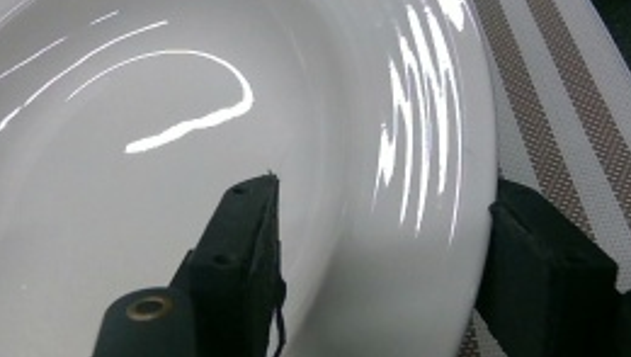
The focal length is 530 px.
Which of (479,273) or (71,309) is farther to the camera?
(71,309)

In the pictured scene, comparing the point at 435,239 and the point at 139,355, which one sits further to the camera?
the point at 435,239

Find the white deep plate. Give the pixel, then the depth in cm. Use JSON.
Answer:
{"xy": [154, 134], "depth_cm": 17.2}

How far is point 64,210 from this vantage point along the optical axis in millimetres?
175

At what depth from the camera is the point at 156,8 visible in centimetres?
17.6

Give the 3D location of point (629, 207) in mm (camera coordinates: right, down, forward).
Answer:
(110, 10, 180)

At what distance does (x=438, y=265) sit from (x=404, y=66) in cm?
3.8

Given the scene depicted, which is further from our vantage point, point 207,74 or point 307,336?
point 207,74

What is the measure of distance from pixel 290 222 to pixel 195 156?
50mm

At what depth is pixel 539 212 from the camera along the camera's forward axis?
81mm

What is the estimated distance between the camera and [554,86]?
221mm

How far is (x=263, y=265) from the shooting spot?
0.269 feet

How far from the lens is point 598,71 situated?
0.218 m

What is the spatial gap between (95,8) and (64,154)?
5.1cm

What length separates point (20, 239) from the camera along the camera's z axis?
0.174 metres

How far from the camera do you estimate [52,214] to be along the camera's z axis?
17.6 centimetres

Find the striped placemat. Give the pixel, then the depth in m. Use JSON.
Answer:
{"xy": [566, 83], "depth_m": 0.220}

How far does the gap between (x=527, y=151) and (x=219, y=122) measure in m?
0.121

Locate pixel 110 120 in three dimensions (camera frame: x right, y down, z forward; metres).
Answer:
(-0.069, -0.020, 0.180)
